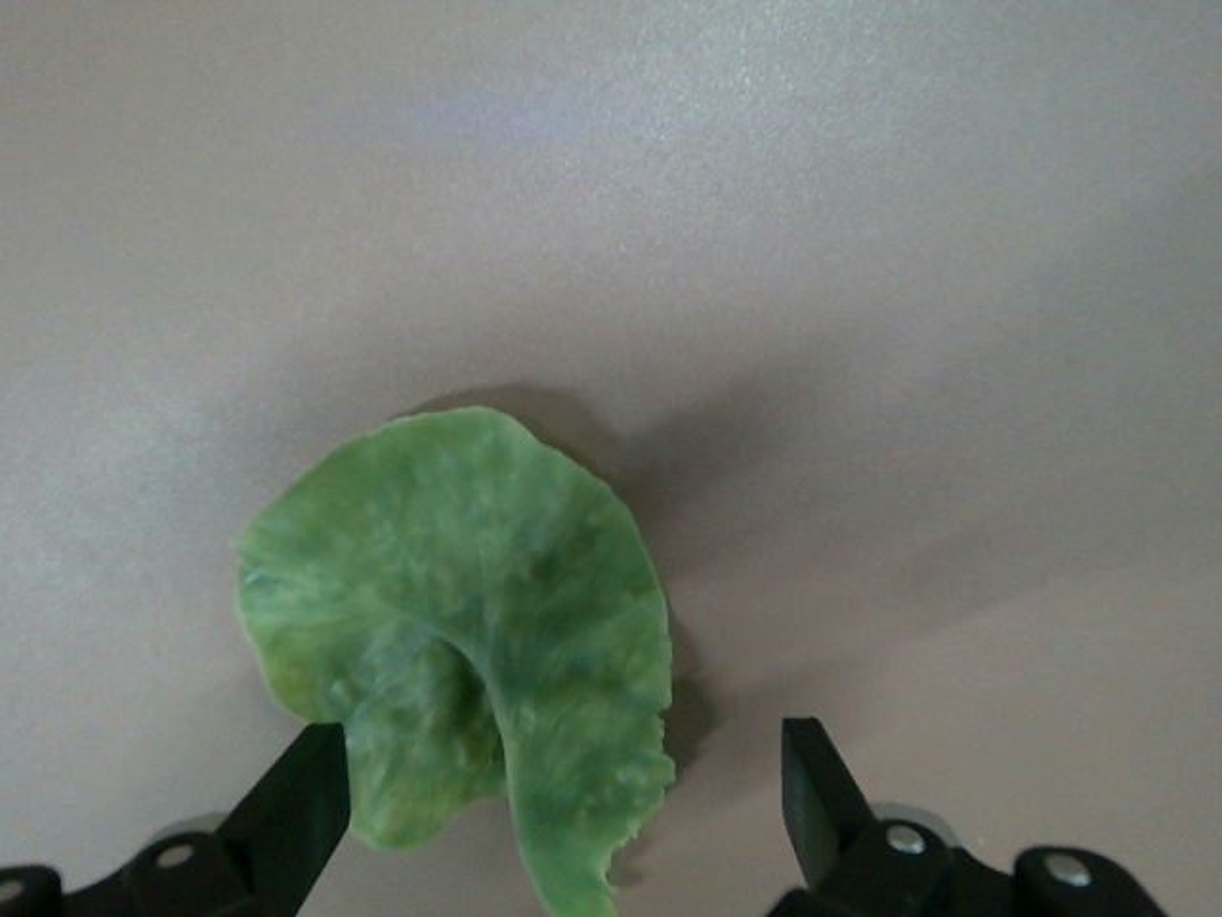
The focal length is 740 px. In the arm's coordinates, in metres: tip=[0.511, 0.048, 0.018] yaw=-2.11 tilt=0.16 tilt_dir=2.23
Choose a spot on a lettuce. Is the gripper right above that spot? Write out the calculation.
Lettuce: at (468, 640)
Going straight down, the gripper lands at: (576, 679)
Gap right in the image ≈ -0.027 m
Gap up in the image ≈ 0.008 m
Image right, in the arm's axes = (cos(yaw), sin(yaw)) = (cos(-2.11), sin(-2.11)) = (-0.513, -0.858)
Image up, in the arm's axes = (-sin(yaw), cos(yaw)) = (0.858, -0.513)
Move = gap right × image right + gap up × image up = -0.027 × (-0.513, -0.858) + 0.008 × (0.858, -0.513) = (0.021, 0.019) m
Target = tip + move = (0.511, 0.048) + (0.021, 0.019) = (0.532, 0.067) m
Distance to move = √(0.021² + 0.019²) = 0.028 m
Lined up (within 0.02 m)? 0.028 ≥ 0.02, so no
